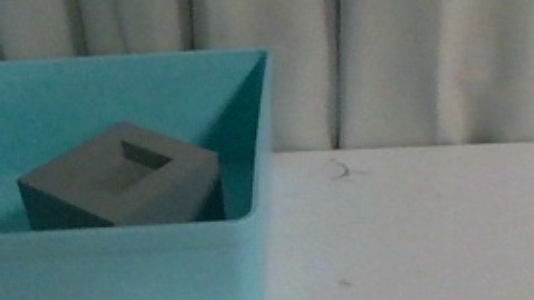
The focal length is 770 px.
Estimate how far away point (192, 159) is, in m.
0.486
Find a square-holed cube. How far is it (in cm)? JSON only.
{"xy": [131, 180], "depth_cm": 48.5}
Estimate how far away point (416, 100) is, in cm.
62.7
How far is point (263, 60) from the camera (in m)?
0.587
